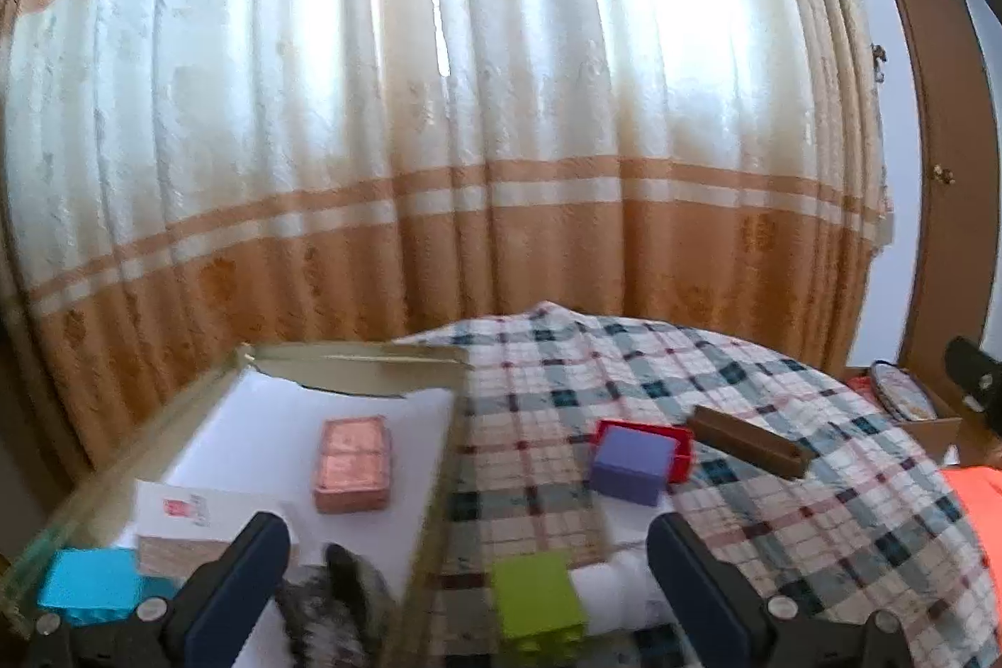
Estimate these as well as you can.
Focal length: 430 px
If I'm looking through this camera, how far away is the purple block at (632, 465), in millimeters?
About 200 millimeters.
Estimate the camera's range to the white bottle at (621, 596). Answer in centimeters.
Roughly 15.1 centimeters.
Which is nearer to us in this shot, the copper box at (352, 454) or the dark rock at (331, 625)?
The dark rock is nearer the lens.
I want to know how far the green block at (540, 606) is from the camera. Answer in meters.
0.149 meters, roughly.
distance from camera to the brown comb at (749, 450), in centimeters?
The camera is 24.1 centimeters from the brown comb at (749, 450).
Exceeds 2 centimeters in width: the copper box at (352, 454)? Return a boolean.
True
